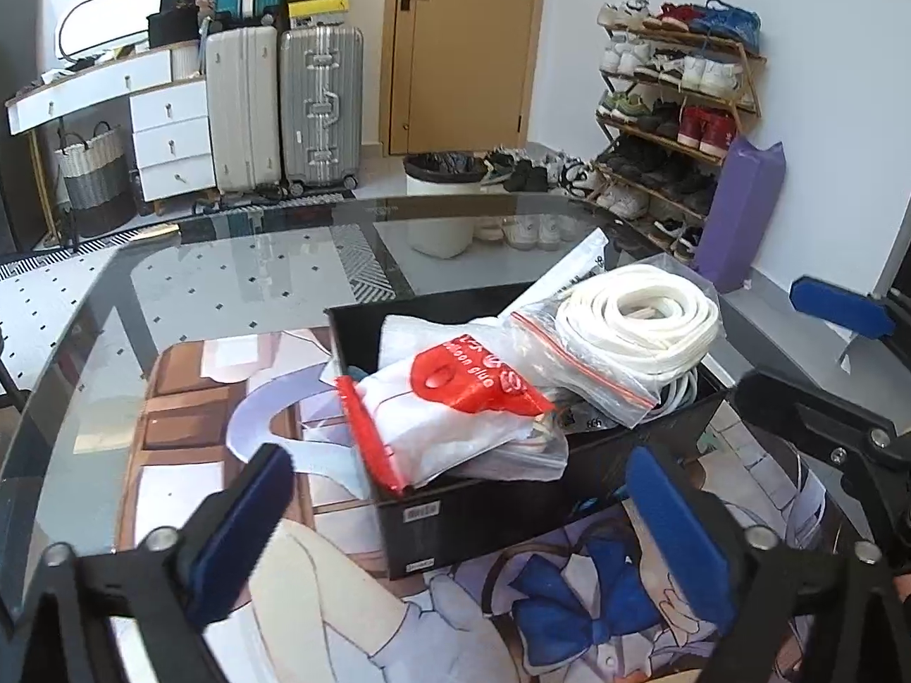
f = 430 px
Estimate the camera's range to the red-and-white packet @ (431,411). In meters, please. Its depth is about 0.14 m.
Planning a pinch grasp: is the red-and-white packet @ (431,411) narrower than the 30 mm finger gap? no
